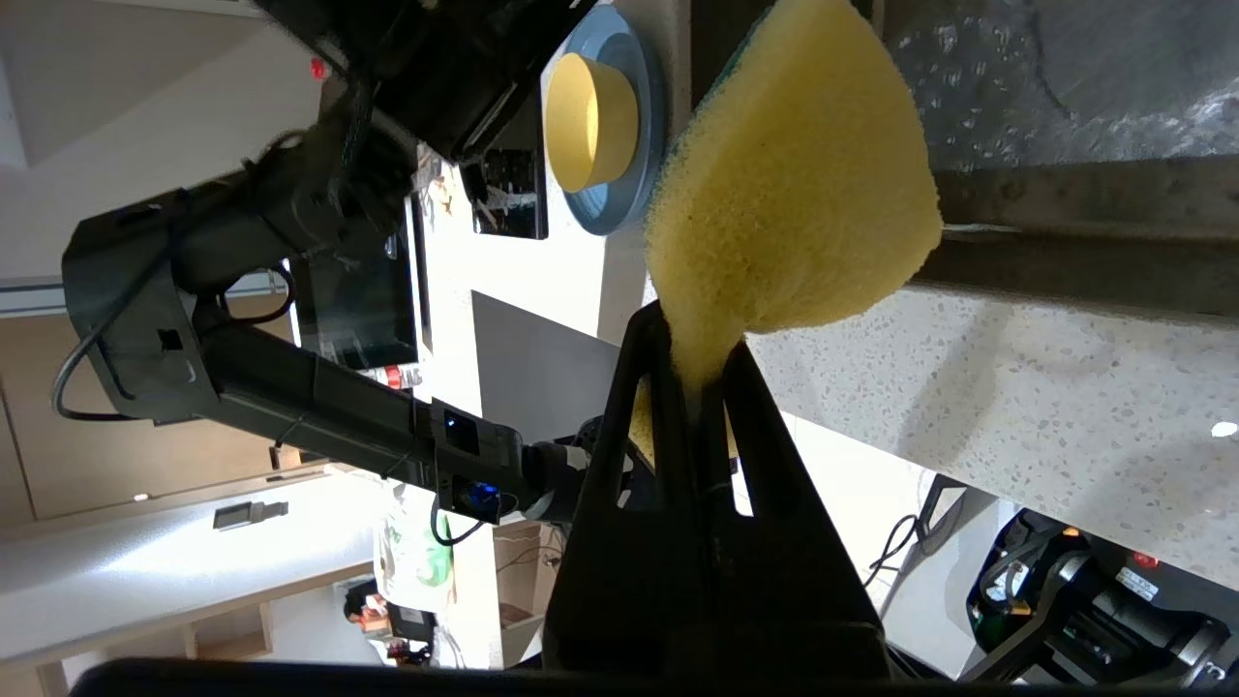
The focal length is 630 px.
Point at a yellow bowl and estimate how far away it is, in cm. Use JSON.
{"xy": [591, 100], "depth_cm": 53.2}
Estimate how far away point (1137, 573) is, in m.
0.776
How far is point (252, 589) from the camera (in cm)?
298.7
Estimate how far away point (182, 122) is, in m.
1.484
